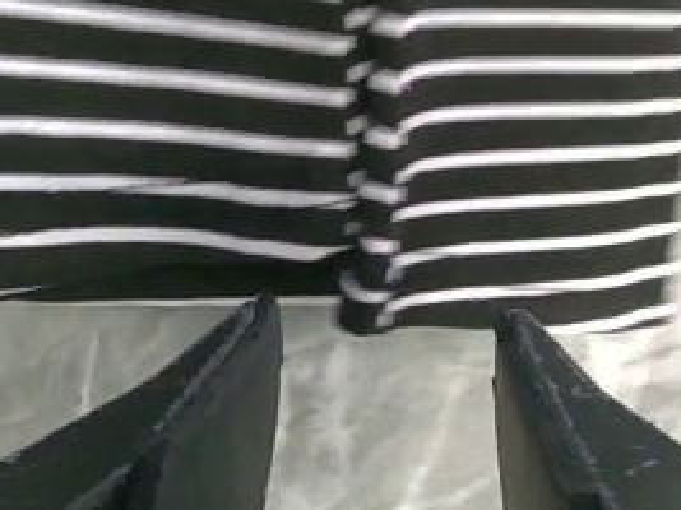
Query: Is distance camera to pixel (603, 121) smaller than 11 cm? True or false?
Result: false
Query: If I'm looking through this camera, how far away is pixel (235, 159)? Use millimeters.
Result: 183 mm
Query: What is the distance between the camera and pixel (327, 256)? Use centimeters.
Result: 19.7 cm
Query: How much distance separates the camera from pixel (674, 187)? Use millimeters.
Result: 228 mm
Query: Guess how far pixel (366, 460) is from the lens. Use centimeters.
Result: 23.5 cm
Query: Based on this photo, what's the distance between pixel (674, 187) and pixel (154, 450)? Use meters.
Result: 0.169 m
